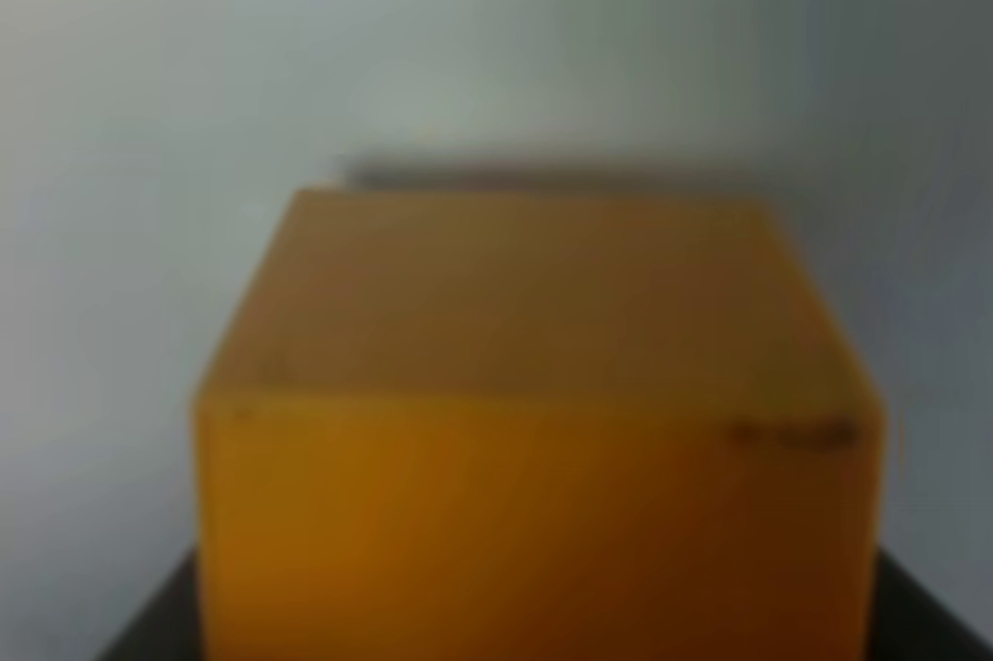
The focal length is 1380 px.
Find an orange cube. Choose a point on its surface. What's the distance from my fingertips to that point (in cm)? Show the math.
Where the fingertips would meet: at (505, 592), depth ~ 12.0 cm
Orange cube: at (540, 452), depth ~ 8.7 cm
Forward = object depth - fingertip depth = 8.7 - 12.0 = -3.3 cm
Right of the fingertips ~ 0.1 cm
Down from the fingertips ~ -1.7 cm
Total distance = sqrt(forward**2 + right**2 + down**2) = sqrt((-3.3)**2 + 0.1**2 + (-1.7)**2) = 3.7 cm
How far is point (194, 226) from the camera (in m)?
0.133
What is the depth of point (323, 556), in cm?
8.9
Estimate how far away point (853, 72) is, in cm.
12.9
